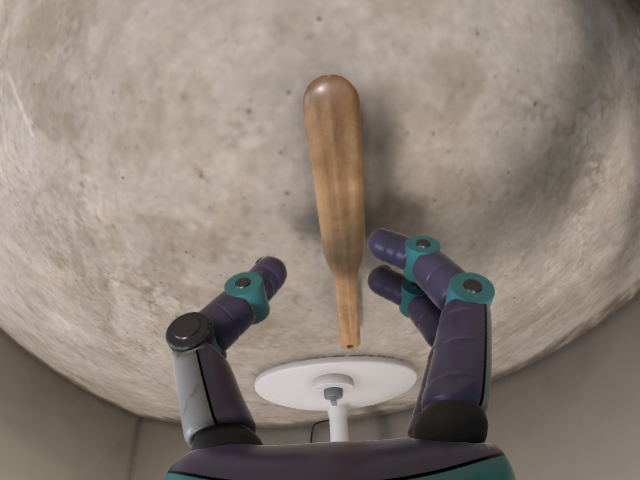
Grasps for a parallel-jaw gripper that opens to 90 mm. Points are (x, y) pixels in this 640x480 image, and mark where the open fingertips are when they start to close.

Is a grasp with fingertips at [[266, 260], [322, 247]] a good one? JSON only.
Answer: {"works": false, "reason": "finger_hits_object"}

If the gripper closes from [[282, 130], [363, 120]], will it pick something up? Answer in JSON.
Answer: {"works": false, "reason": "off_balance"}

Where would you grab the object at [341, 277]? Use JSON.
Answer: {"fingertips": [[311, 245], [371, 239]]}

